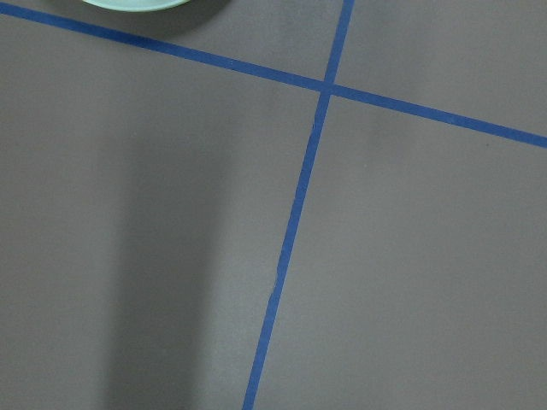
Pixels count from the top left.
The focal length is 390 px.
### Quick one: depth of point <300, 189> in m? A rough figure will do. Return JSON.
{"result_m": 0.39}

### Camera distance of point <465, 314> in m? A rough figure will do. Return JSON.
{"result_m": 0.40}

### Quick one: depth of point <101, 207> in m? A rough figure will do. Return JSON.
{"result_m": 0.38}

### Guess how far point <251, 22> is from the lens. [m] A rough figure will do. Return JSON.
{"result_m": 0.38}

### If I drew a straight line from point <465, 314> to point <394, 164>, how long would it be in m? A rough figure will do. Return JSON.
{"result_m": 0.17}

